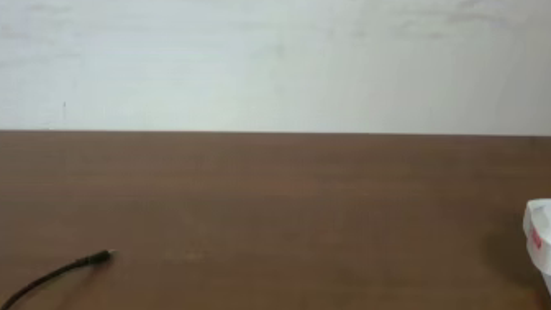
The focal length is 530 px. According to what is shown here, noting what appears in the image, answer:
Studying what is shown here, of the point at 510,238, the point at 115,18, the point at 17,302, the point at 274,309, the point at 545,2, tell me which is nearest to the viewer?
the point at 274,309

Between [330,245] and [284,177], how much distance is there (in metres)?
0.126

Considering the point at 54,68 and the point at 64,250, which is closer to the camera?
the point at 64,250

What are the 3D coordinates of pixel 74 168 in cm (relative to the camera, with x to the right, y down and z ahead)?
(-21.3, 1.5, 58.3)

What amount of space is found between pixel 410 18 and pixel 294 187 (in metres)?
0.221

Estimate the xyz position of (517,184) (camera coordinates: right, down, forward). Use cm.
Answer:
(23.4, 2.9, 49.8)

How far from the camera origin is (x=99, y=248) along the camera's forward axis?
44.2 centimetres

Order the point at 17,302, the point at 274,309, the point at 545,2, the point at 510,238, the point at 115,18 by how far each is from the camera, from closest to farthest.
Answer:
the point at 274,309 < the point at 17,302 < the point at 510,238 < the point at 545,2 < the point at 115,18

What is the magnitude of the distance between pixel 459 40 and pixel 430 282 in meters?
0.301

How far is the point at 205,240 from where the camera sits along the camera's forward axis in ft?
1.449

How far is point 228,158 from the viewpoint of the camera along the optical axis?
22.98 inches

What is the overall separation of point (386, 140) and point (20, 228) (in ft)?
1.255

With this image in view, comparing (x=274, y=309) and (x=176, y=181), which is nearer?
(x=274, y=309)

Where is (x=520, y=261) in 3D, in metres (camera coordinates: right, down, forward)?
(0.187, 0.081, 0.389)

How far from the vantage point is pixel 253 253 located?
0.420 metres

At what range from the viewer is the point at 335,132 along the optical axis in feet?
2.074

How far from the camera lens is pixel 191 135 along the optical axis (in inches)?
25.49

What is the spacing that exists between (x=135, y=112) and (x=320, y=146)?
0.761ft

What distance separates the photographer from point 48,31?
0.633m

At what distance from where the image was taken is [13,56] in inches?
25.71

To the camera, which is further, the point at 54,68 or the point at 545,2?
the point at 54,68

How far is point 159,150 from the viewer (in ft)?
2.023

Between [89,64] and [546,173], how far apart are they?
1.701ft
